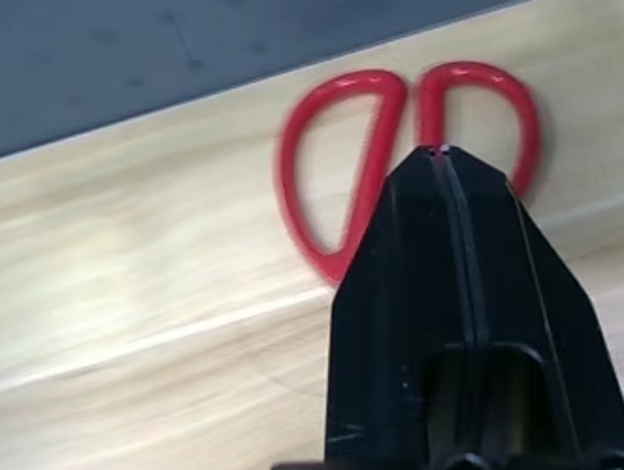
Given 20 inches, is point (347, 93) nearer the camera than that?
Yes.
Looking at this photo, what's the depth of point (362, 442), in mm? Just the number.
79
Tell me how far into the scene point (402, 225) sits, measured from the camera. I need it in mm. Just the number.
103
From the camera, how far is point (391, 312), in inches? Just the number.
3.6
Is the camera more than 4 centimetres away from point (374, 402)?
Yes.
